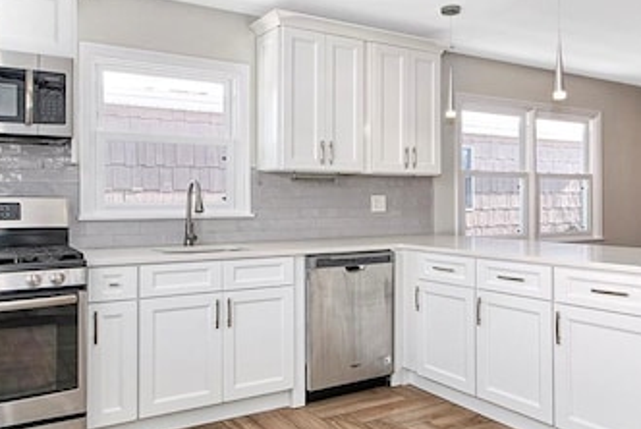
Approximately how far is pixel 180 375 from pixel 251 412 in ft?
1.61

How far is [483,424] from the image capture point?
314cm

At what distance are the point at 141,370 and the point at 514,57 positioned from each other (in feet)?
12.2

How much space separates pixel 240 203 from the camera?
3.90 meters

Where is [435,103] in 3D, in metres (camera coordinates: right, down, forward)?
(0.77, -0.74, 4.33)

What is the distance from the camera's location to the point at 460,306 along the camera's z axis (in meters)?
3.35

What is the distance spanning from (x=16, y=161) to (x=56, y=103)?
428mm

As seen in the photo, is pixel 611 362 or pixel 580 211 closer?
pixel 611 362

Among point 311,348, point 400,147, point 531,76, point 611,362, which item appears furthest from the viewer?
point 531,76

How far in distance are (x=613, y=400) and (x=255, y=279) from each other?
1742mm

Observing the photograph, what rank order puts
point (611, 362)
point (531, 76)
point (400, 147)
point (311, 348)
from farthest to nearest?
1. point (531, 76)
2. point (400, 147)
3. point (311, 348)
4. point (611, 362)

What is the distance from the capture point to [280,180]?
405 centimetres

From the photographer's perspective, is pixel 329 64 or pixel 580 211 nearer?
pixel 329 64

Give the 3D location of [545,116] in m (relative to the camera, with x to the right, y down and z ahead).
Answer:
(1.92, -0.83, 5.50)

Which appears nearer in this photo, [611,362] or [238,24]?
[611,362]

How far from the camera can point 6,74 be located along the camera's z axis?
2.93m

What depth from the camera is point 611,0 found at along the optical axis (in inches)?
151

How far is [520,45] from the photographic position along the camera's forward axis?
4.77 m

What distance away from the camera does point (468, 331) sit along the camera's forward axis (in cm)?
330

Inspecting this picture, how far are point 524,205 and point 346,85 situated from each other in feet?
7.35

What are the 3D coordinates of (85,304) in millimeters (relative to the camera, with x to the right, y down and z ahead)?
(-999, 385, 2722)

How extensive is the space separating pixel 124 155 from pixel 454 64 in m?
2.60

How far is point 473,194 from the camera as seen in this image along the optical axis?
5.04 m
